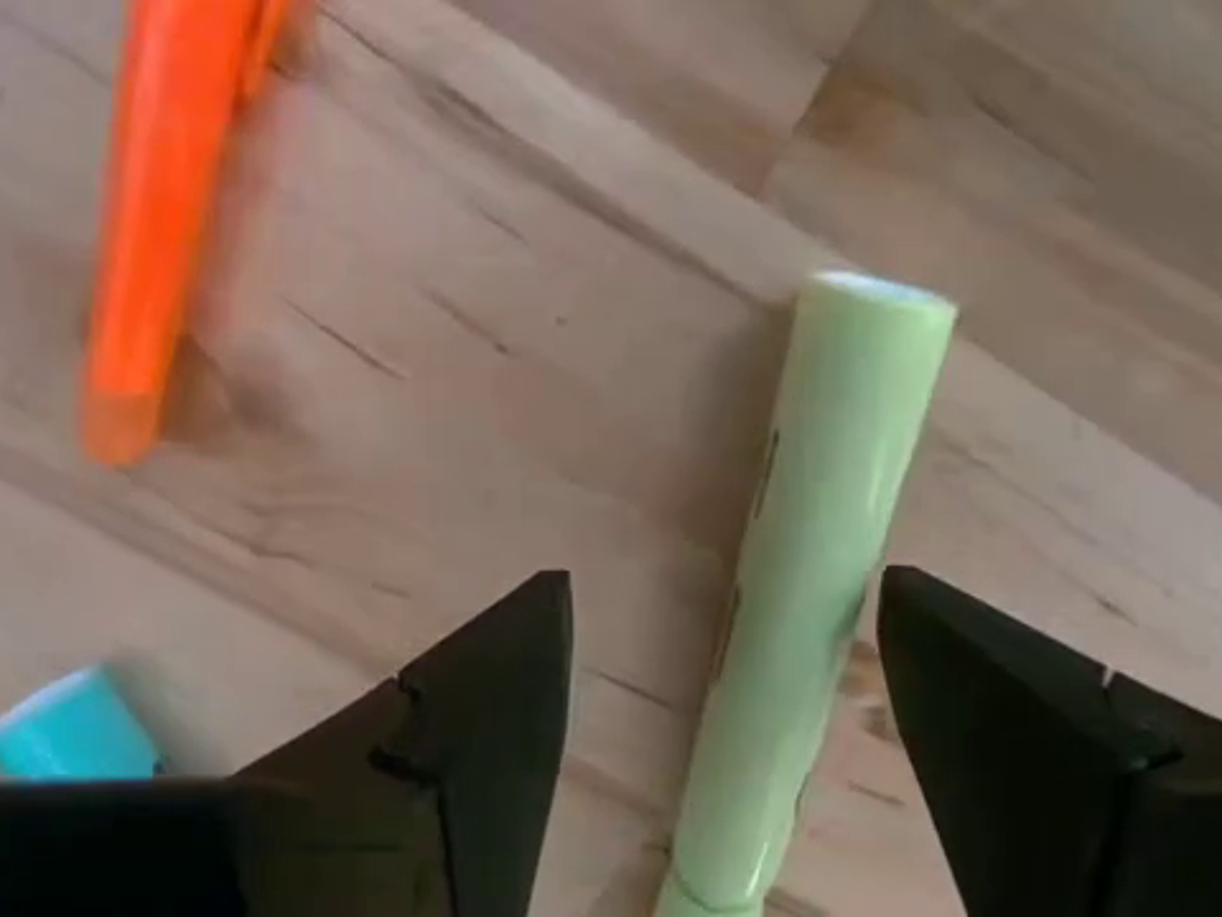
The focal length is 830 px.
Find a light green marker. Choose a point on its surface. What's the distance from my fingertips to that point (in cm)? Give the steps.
Where the fingertips would meet: at (735, 598), depth ≈ 10.9 cm
Light green marker: at (810, 548), depth ≈ 10.6 cm
Forward = object depth − fingertip depth = 10.6 − 10.9 = -0.3 cm
Right of the fingertips ≈ 0.9 cm
Down from the fingertips ≈ -0.7 cm
Straight-line distance = √(forward² + right² + down²) = √((-0.3)² + 0.9² + (-0.7)²) = 1.2 cm
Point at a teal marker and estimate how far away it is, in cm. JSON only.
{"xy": [54, 727], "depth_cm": 12.7}
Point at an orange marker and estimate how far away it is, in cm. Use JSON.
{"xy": [171, 192], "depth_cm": 10.4}
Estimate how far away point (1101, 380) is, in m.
0.109
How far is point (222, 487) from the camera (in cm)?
12.6
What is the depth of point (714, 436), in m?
0.116
